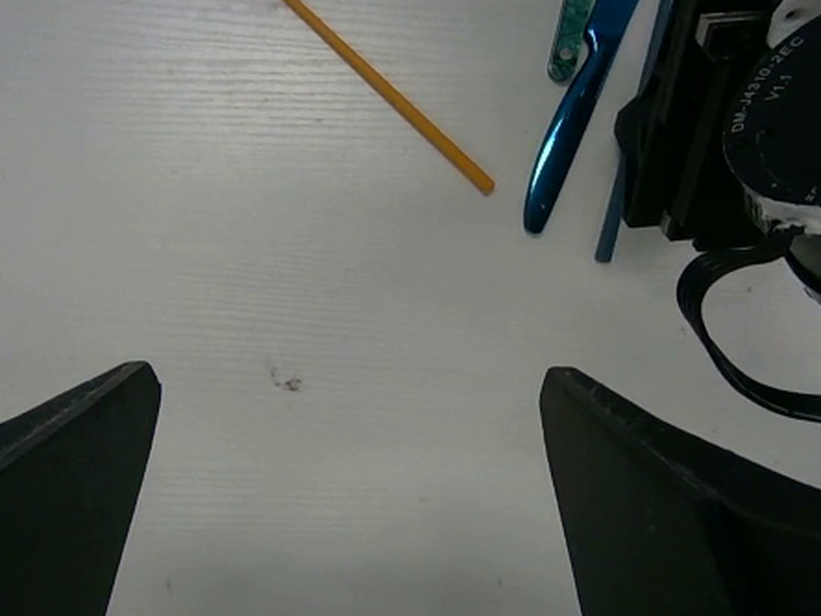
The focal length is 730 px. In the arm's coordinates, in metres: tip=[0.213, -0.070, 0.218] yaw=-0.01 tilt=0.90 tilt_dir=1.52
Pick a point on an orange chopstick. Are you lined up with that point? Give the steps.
Orange chopstick: pixel (343, 49)
Going straight down, the gripper lands at: (343, 338)
Offset right in the image ≈ -0.001 m
Offset up in the image ≈ 0.140 m
Image right, in the arm's axes = (cos(yaw), sin(yaw)) = (cos(-0.01), sin(-0.01)) = (1.000, -0.010)
Image up, in the arm's axes = (-sin(yaw), cos(yaw)) = (0.010, 1.000)
Move = offset right · image right + offset up · image up = -0.001 · (1.000, -0.010) + 0.140 · (0.010, 1.000) = (0.000, 0.140) m
New position = tip + move = (0.213, -0.070) + (0.000, 0.140) = (0.213, 0.070) m
Length of the move = √(0.000² + 0.140²) = 0.140 m
Lined up (within 0.02 m)? 0.140 ≥ 0.02, so no
